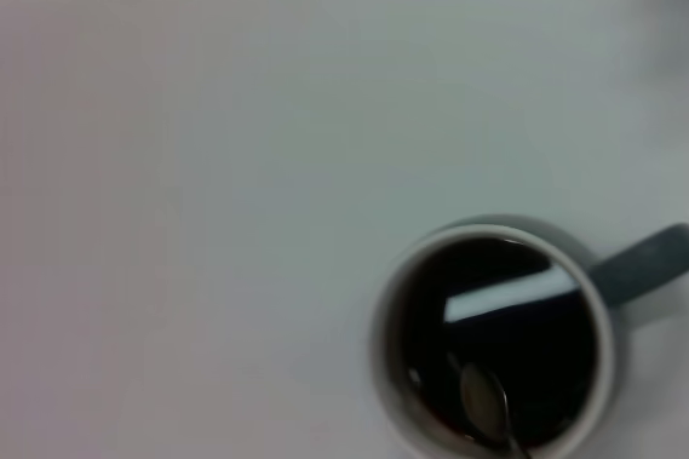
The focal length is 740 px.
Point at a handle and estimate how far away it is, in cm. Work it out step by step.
Pixel: (647, 265)
Opposite edges: (638, 244), (660, 285)
Span in pixels = √((660 - 638)² + (285 - 244)²) = 47 px
Real span ≈ 1.5 cm
Distance = focal length · real span / span in pixels = 740 · 1.5 / 47 = 23.6 cm
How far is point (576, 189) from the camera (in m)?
0.314
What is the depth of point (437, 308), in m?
0.289
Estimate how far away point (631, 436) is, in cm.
29.5
